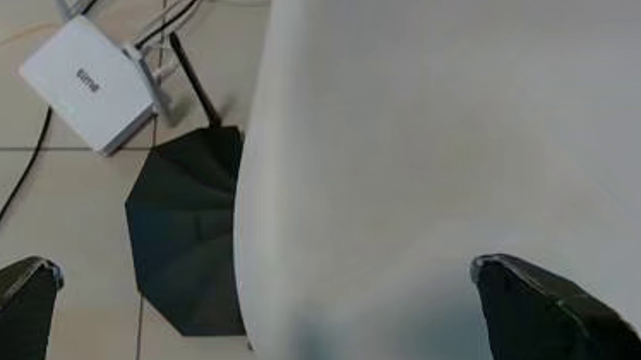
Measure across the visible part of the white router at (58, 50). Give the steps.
Actual size ~ 10.3 cm
Edges: (26, 80), (90, 23)
Size in pixels = sqrt((90 - 26)**2 + (80 - 23)**2) = 86 px
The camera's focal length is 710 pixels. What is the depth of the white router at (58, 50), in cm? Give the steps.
Depth = focal length * actual size / size in pixels = 710 * 10.3 / 86 = 85.0 cm
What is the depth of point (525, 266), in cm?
10.1
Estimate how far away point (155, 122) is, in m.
0.84
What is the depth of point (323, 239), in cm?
33.7
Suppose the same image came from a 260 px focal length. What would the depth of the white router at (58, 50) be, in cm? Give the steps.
Depth = focal length * actual size / size in pixels = 260 * 10.3 / 86 = 31.1 cm
